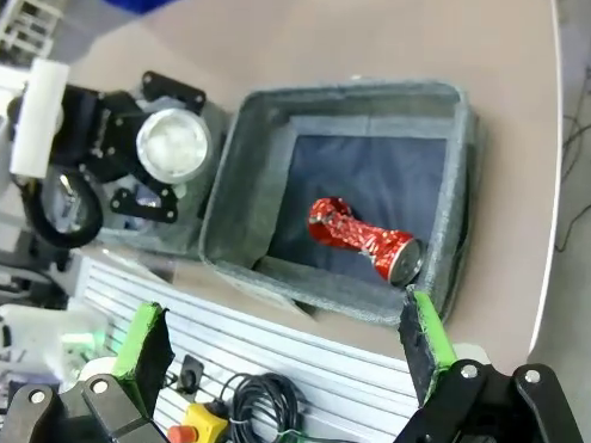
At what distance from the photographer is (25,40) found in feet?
13.178

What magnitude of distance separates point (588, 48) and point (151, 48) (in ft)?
4.134

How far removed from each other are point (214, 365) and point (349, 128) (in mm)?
494

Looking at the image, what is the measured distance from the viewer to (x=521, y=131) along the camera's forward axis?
1.284ft

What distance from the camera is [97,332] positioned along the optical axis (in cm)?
98.8

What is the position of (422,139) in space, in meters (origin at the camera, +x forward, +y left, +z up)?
(0.451, -0.137, 0.088)

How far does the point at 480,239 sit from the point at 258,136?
1.005 feet

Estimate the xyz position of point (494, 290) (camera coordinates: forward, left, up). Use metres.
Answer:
(0.380, -0.189, -0.066)

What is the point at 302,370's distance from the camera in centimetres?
64.5

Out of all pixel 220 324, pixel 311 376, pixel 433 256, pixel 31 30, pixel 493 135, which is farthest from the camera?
pixel 31 30

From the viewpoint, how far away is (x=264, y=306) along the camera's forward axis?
54.1 cm

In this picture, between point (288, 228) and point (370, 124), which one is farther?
point (288, 228)

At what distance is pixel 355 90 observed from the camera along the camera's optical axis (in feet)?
1.428

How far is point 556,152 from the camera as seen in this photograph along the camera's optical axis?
366 millimetres

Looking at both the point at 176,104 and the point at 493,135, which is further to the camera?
the point at 493,135

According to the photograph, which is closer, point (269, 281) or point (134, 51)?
point (269, 281)

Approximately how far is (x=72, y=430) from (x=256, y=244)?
45.4 cm

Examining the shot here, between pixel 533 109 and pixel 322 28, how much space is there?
12.81 inches

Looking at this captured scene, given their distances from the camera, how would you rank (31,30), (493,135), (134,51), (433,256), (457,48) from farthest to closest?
(31,30) > (134,51) > (457,48) > (493,135) > (433,256)

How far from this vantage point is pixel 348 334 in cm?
46.4

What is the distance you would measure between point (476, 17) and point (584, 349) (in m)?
0.959

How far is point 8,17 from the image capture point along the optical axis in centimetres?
378.2

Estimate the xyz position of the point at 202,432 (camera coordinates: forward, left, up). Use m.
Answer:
(0.655, 0.151, -0.354)
